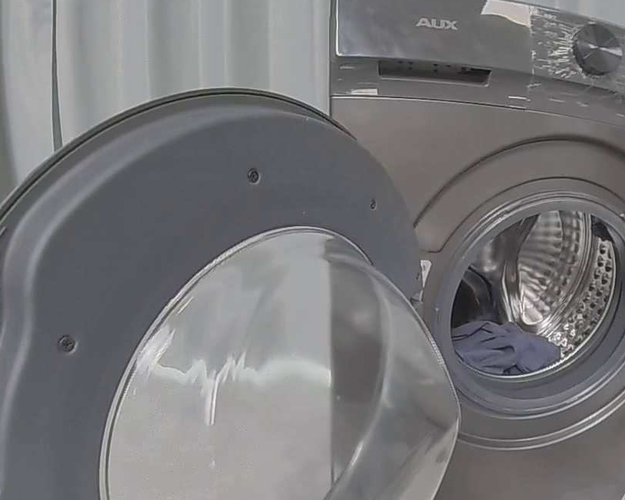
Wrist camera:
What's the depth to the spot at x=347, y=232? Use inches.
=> 12.0 inches
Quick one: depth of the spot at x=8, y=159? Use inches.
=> 38.6 inches
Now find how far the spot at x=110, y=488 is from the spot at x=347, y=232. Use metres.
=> 0.231 metres
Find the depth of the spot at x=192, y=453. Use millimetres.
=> 183 millimetres
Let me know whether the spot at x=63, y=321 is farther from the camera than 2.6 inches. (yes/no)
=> yes
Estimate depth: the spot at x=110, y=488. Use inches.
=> 6.9 inches
